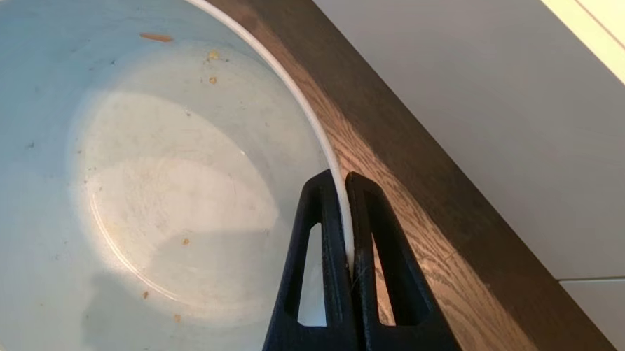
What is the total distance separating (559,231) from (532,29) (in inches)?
9.87

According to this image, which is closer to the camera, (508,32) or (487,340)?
(508,32)

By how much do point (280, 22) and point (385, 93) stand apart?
0.221 meters

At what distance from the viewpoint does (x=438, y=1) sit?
16.72 inches

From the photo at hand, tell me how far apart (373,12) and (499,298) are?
45.0cm

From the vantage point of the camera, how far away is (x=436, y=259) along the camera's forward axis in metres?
0.685

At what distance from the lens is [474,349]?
651 millimetres

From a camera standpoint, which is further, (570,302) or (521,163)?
(570,302)

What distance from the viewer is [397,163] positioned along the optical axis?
723 millimetres

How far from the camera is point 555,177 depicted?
44.0 cm

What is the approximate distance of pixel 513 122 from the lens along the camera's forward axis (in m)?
0.442

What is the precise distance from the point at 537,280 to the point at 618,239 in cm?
28.6

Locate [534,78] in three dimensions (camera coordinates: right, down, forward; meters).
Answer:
(0.184, -0.080, 0.381)

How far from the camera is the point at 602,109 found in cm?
33.9

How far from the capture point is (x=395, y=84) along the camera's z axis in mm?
618

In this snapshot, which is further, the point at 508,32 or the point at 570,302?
the point at 570,302

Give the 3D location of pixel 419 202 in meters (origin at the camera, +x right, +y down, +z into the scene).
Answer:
(0.166, 0.043, 0.706)
